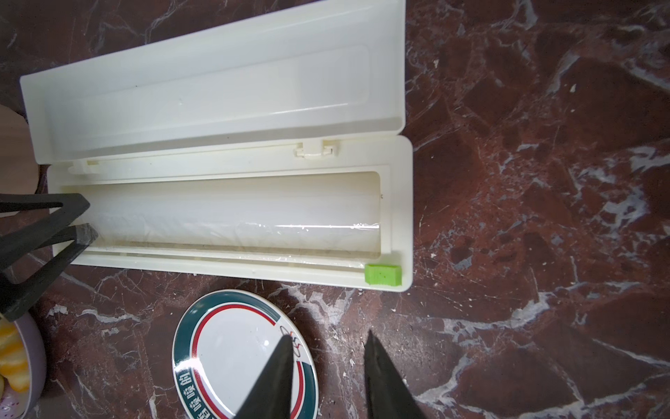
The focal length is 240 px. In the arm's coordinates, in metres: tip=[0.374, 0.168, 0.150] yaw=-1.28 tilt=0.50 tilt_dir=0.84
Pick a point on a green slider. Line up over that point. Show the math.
Green slider: at (383, 274)
Spot straight below the gripper: (355, 288)
Error right in the picture ≈ 0.018 m
Error up in the picture ≈ 0.012 m
Picture right, in the arm's axes = (cos(yaw), sin(yaw)) = (cos(-1.28), sin(-1.28)) = (0.287, -0.958)
Picture up, in the arm's axes = (-sin(yaw), cos(yaw)) = (0.958, 0.287)
Move = error right · picture right + error up · picture up = 0.018 · (0.287, -0.958) + 0.012 · (0.958, 0.287) = (0.017, -0.014) m
Goal = tip + move = (0.374, 0.168) + (0.017, -0.014) = (0.391, 0.154) m
Length of the move = √(0.017² + (-0.014)²) = 0.022 m
Lined up already (within 0.02 m)? 0.022 ≥ 0.02, so no
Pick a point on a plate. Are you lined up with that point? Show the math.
Plate: at (239, 355)
Spot straight below the gripper: (355, 288)
Error right in the picture ≈ -0.147 m
Error up in the picture ≈ -0.112 m
Picture right, in the arm's axes = (cos(yaw), sin(yaw)) = (cos(-1.28), sin(-1.28)) = (0.287, -0.958)
Picture up, in the arm's axes = (-sin(yaw), cos(yaw)) = (0.958, 0.287)
Move = error right · picture right + error up · picture up = -0.147 · (0.287, -0.958) + (-0.112) · (0.958, 0.287) = (-0.149, 0.109) m
Goal = tip + move = (0.374, 0.168) + (-0.149, 0.109) = (0.225, 0.277) m
Length of the move = √((-0.149)² + 0.109²) = 0.185 m
Lined up (within 0.02 m)? 0.185 ≥ 0.02, so no
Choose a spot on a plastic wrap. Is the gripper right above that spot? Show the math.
Plastic wrap: at (235, 225)
Spot straight below the gripper: (355, 288)
Error right in the picture ≈ -0.098 m
Error up in the picture ≈ 0.036 m
Picture right, in the arm's axes = (cos(yaw), sin(yaw)) = (cos(-1.28), sin(-1.28)) = (0.287, -0.958)
Picture up, in the arm's axes = (-sin(yaw), cos(yaw)) = (0.958, 0.287)
Move = error right · picture right + error up · picture up = -0.098 · (0.287, -0.958) + 0.036 · (0.958, 0.287) = (0.006, 0.104) m
Goal = tip + move = (0.374, 0.168) + (0.006, 0.104) = (0.380, 0.272) m
Length of the move = √(0.006² + 0.104²) = 0.104 m
Lined up (within 0.02 m)? 0.104 ≥ 0.02, so no
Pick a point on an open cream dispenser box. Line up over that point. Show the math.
Open cream dispenser box: at (218, 90)
Spot straight below the gripper: (355, 288)
Error right in the picture ≈ -0.103 m
Error up in the picture ≈ 0.130 m
Picture right, in the arm's axes = (cos(yaw), sin(yaw)) = (cos(-1.28), sin(-1.28)) = (0.287, -0.958)
Picture up, in the arm's axes = (-sin(yaw), cos(yaw)) = (0.958, 0.287)
Move = error right · picture right + error up · picture up = -0.103 · (0.287, -0.958) + 0.130 · (0.958, 0.287) = (0.095, 0.136) m
Goal = tip + move = (0.374, 0.168) + (0.095, 0.136) = (0.469, 0.304) m
Length of the move = √(0.095² + 0.136²) = 0.166 m
Lined up already (within 0.02 m)? 0.166 ≥ 0.02, so no
